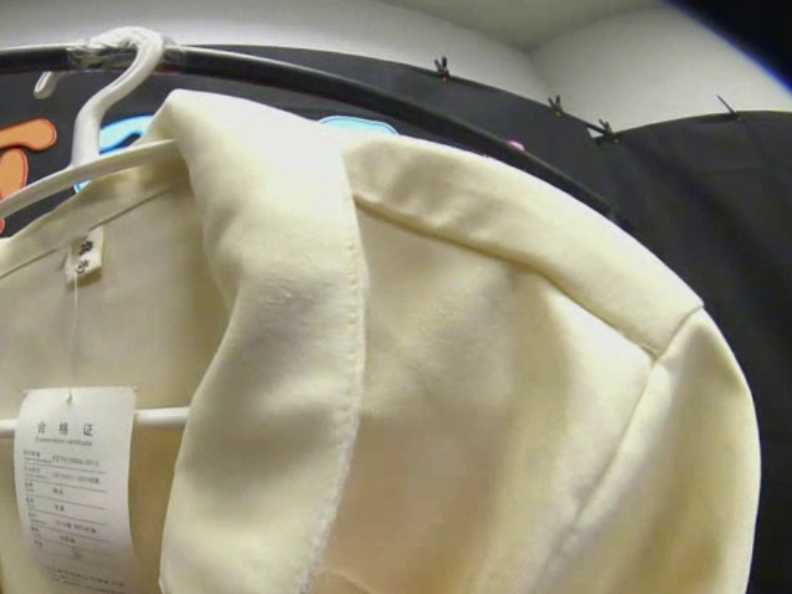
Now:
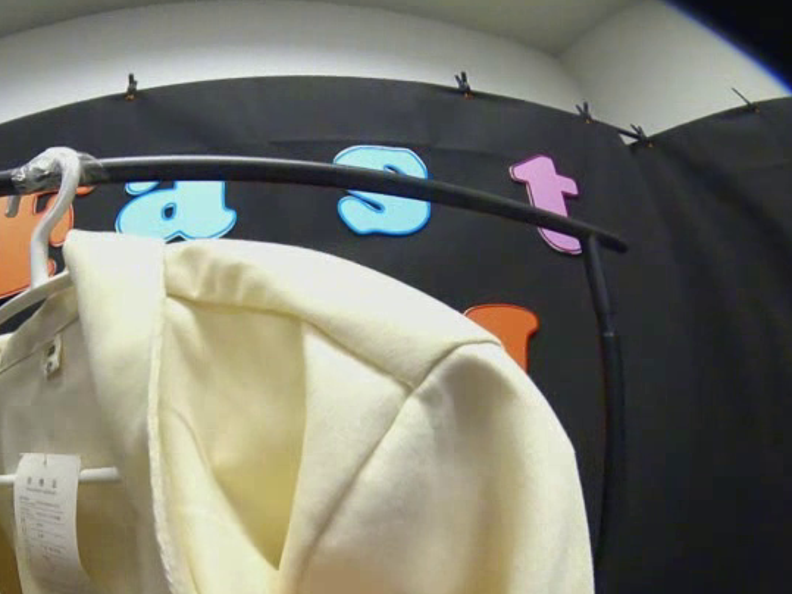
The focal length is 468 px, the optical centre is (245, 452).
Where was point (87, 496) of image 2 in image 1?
[140, 447]
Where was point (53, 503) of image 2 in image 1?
[85, 459]
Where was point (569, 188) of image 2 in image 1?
hidden
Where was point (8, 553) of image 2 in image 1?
out of view
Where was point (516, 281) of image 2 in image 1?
hidden
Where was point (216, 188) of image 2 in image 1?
hidden
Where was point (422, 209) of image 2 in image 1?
hidden
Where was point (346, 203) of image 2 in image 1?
hidden
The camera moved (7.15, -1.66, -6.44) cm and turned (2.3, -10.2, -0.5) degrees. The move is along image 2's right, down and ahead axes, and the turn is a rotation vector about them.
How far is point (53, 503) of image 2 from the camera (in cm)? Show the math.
Match in image 1: (85, 459)
Lens distortion: too large to triangulate
Depth: about 22.5 cm
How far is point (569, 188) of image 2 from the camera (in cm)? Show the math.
Match in image 1: hidden, so can't triangulate
Depth: about 75.1 cm
